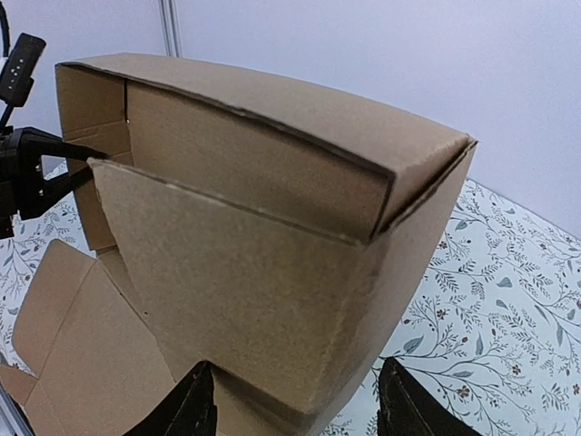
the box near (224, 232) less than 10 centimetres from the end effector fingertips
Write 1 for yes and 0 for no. 1
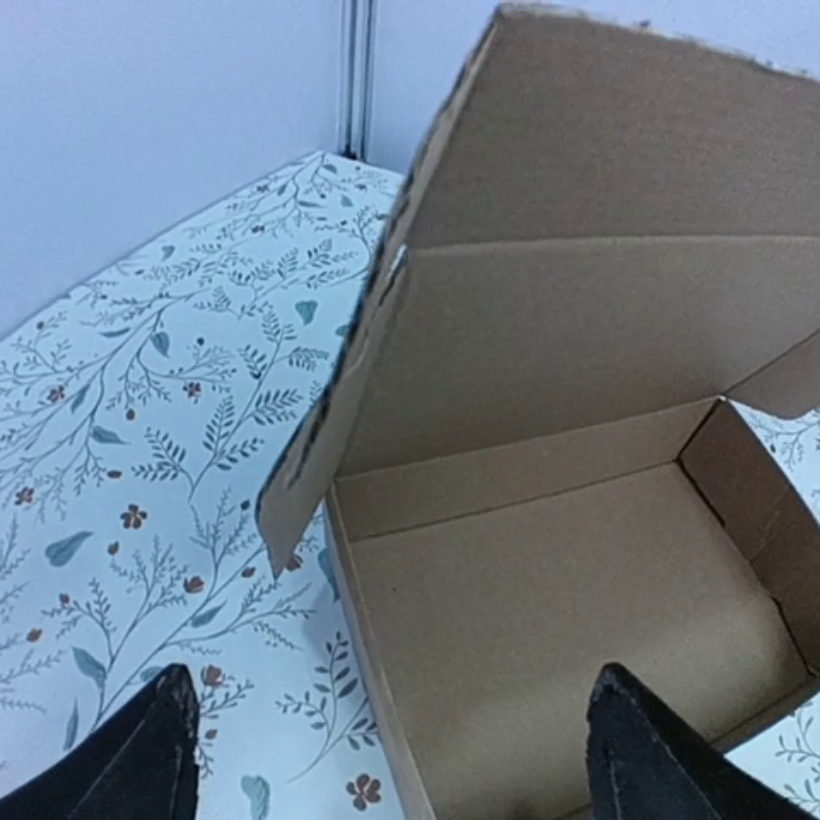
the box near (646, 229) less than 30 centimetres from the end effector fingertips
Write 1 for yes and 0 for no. 1
